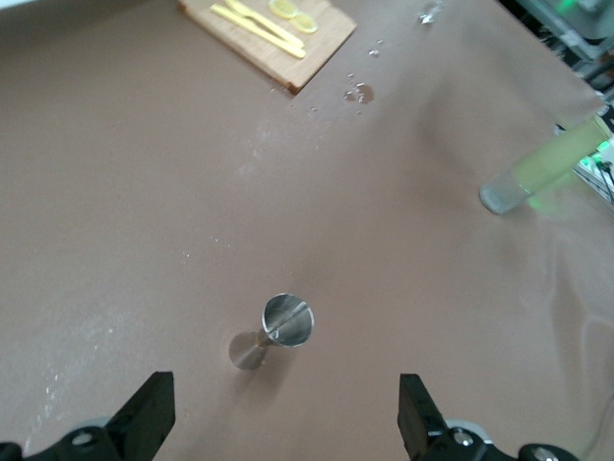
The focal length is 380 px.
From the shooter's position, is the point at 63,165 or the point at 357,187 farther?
the point at 357,187

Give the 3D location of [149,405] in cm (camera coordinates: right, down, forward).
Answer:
(-5.3, 5.8, 12.6)

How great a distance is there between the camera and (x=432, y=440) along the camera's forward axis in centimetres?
10.9

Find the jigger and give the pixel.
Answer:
(278, 328)

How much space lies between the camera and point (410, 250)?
0.607 m

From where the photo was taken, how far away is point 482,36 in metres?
1.259

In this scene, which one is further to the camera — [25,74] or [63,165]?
[25,74]

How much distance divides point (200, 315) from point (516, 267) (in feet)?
1.951

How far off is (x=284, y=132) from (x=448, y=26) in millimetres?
866

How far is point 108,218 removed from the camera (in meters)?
0.420

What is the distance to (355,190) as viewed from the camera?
617 millimetres

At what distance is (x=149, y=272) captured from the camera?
41.2cm

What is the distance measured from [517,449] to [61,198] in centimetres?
65.3

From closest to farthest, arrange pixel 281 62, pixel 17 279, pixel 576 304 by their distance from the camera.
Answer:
1. pixel 17 279
2. pixel 281 62
3. pixel 576 304

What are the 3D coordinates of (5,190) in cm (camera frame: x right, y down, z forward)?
(-30.6, -4.0, 38.8)

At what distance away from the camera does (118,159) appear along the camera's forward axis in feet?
1.509

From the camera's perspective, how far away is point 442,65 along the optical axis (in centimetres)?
100.4

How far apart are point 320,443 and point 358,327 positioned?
5.80 inches
